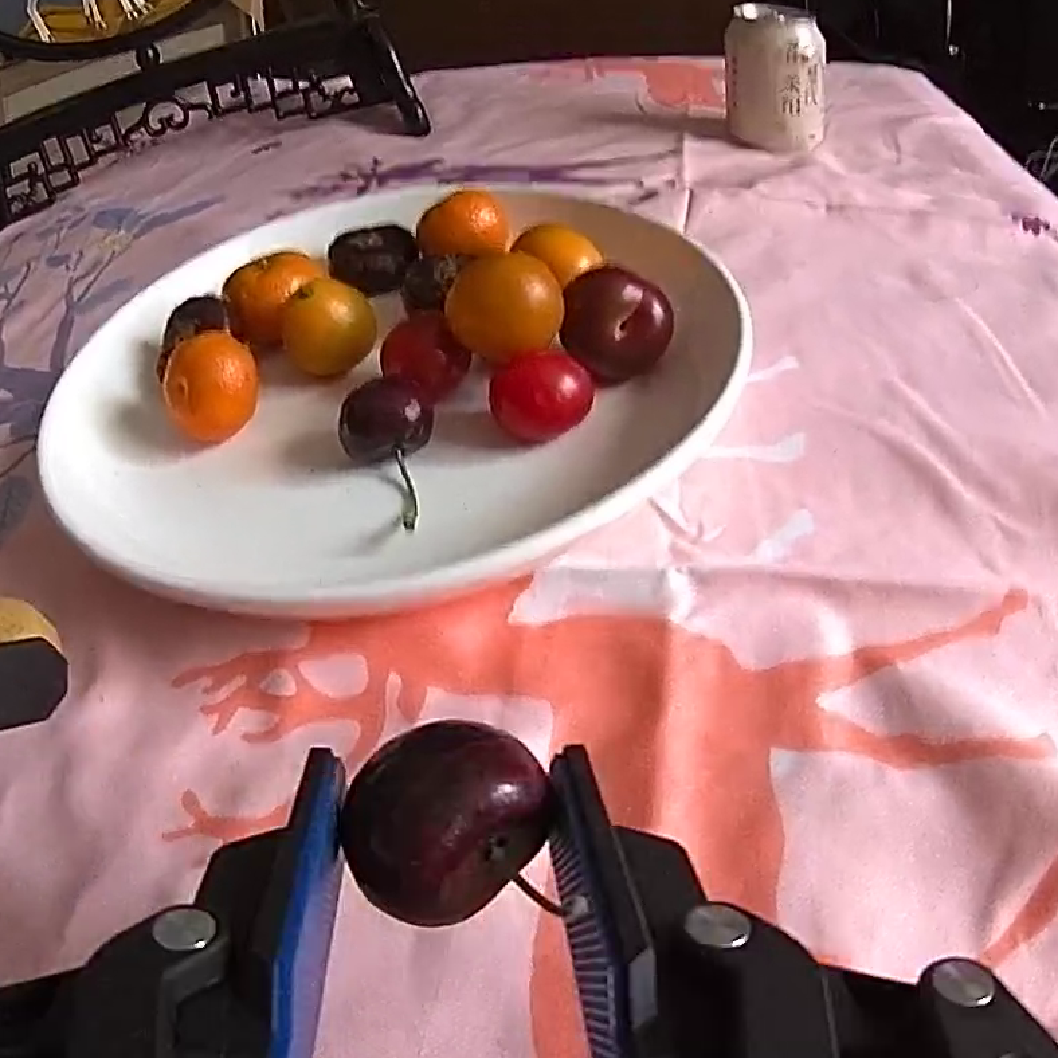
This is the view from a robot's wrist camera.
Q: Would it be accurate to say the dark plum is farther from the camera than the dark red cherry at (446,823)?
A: yes
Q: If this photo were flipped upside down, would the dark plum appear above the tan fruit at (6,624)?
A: no
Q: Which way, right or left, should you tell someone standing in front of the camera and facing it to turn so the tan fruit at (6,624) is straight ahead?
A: right
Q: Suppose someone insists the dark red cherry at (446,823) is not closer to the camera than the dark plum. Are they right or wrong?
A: wrong
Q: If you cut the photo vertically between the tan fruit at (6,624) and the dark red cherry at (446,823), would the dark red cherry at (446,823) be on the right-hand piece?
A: yes
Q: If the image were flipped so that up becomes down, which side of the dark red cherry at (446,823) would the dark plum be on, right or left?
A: right
